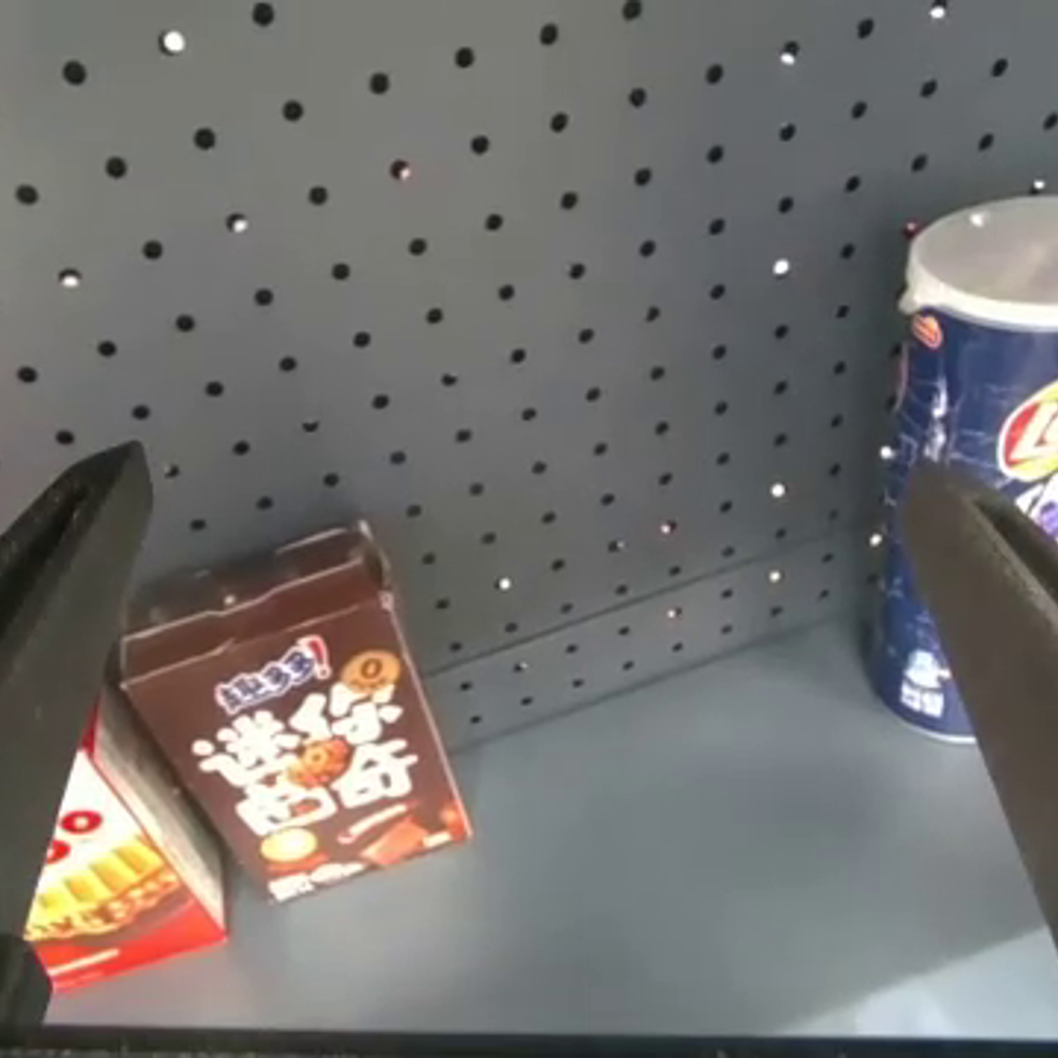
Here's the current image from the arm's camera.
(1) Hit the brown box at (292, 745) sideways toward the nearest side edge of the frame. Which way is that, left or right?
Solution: Left.
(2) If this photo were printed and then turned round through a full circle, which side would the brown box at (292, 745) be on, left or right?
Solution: Left.
